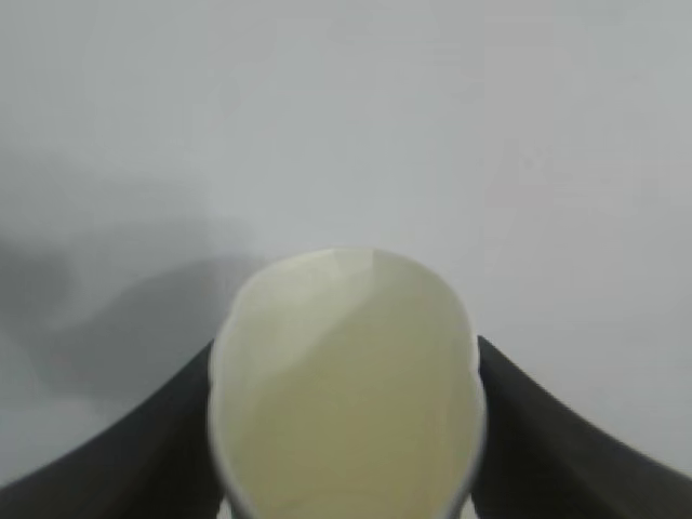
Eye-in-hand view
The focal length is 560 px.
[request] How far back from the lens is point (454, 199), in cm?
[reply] It's about 20.0 centimetres away.
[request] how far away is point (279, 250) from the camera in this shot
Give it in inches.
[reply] Maybe 8.2 inches.
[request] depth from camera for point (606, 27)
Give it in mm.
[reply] Close to 183 millimetres.
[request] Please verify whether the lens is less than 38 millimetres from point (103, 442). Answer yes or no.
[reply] no
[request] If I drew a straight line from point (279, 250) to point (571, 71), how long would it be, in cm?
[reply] roughly 11.9 centimetres
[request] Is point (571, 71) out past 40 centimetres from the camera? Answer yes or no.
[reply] no
